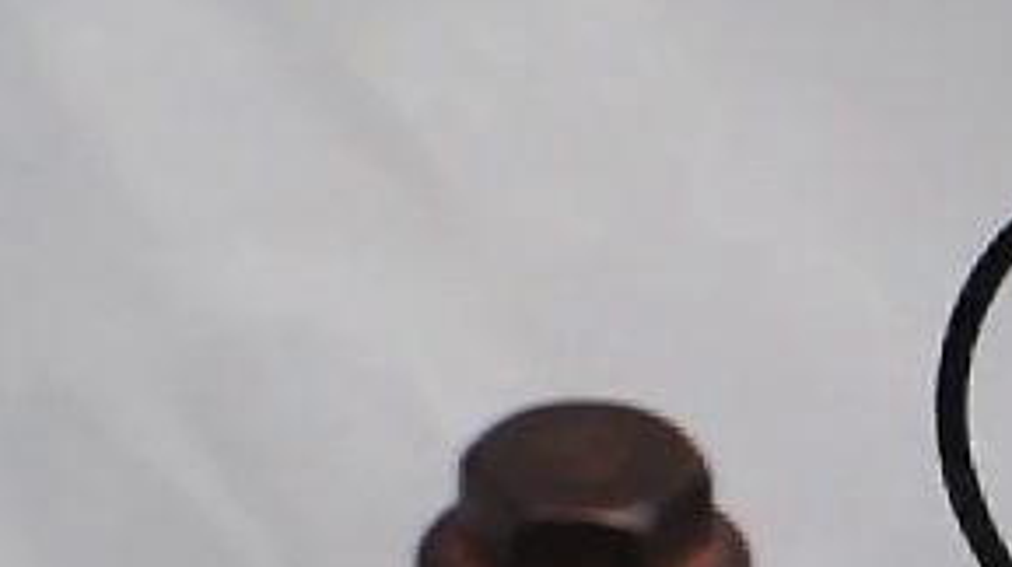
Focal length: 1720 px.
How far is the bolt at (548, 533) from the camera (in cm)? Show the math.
Actual size ≈ 1.8 cm
Opposite edges: (428, 533), (737, 533)
Size in the image = 737 − 428 = 309 px
Depth = focal length × actual size / size in the image = 1720 × 1.8 / 309 = 10.0 cm
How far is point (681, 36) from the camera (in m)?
0.79
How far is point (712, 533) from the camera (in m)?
0.10
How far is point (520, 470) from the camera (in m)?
0.10
